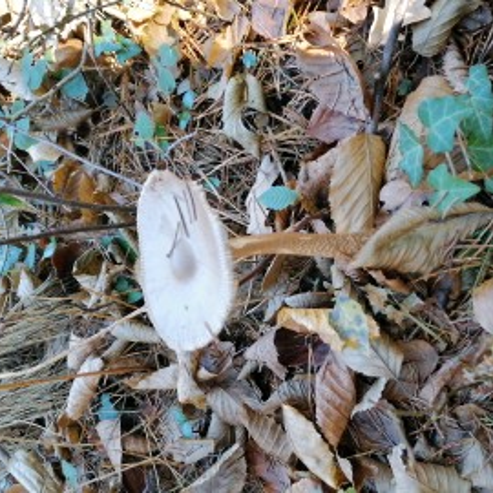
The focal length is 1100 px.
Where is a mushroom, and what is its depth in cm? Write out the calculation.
Location: (183, 262)
Edges: (165, 170), (196, 349)
Size in pixels = sqrt((196 - 165)^2 + (349 - 170)^2) = 182 px
True size: about 10.7 cm
Depth = focal length * true size / size in pixels = 1100 * 10.7 / 182 = 64.7 cm
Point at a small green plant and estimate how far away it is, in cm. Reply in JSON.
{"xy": [473, 141], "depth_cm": 64.2}
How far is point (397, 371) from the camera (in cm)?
67.2
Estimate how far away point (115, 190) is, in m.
0.828
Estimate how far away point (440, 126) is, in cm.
63.6
